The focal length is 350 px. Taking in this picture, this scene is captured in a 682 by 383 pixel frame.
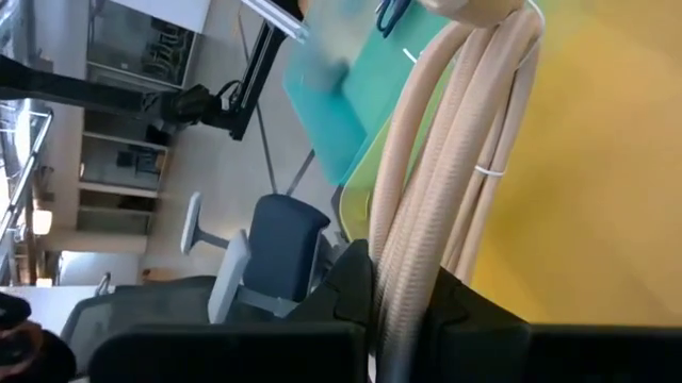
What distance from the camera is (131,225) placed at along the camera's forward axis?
215.80 inches

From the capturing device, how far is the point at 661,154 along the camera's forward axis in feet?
0.48

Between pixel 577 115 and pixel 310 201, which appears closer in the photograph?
pixel 577 115

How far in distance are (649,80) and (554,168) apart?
54mm

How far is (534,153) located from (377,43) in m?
0.21

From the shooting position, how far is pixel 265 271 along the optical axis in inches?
47.09

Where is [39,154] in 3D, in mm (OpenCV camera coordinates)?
(-4215, -545, 4753)

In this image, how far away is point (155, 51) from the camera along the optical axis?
508.3 centimetres

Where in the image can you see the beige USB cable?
[426, 225]

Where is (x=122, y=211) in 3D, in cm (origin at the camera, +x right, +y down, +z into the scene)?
(-349.0, 27.5, 541.5)

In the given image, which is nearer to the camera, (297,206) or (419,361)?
(419,361)

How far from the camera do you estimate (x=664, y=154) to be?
0.15m

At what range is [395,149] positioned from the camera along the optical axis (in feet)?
0.28

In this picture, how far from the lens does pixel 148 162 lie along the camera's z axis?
553.8 centimetres

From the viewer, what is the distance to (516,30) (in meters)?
0.07

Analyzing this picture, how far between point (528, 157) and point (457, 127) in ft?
0.50

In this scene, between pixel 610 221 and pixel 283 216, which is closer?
pixel 610 221

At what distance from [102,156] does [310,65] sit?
6.09 m
